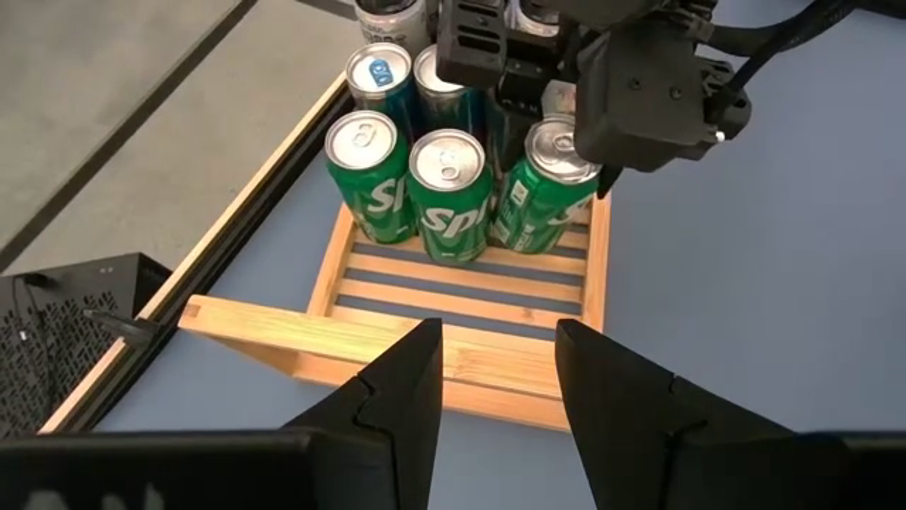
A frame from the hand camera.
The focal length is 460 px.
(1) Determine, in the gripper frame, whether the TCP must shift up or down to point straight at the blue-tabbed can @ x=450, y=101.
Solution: In the gripper frame, the vertical direction toward the blue-tabbed can @ x=450, y=101 is up.
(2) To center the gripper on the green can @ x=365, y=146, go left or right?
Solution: The lateral correction needed for the green can @ x=365, y=146 is to the left.
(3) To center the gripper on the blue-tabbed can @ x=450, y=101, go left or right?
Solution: The lateral correction needed for the blue-tabbed can @ x=450, y=101 is to the left.
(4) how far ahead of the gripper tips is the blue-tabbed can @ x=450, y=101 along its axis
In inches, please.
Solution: Along the gripper's pointing direction, the blue-tabbed can @ x=450, y=101 lies ahead of the fingertips by 10.7 in.
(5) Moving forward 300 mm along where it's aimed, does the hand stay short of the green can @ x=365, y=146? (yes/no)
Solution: no
